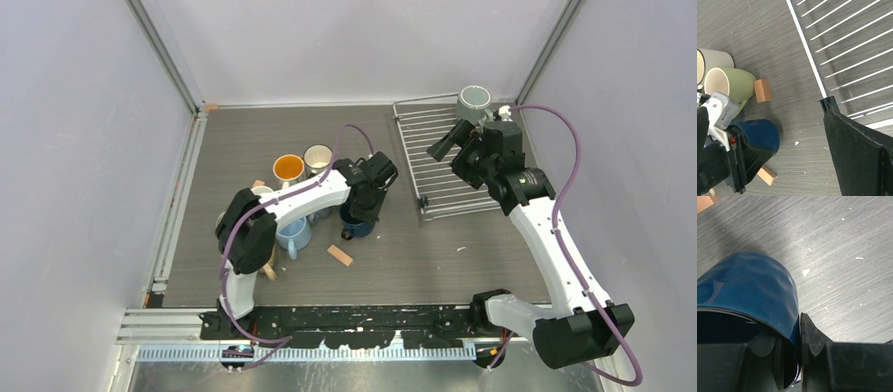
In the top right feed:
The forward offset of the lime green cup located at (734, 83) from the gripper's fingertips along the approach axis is 7.2 inches.
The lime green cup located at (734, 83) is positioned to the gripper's left.
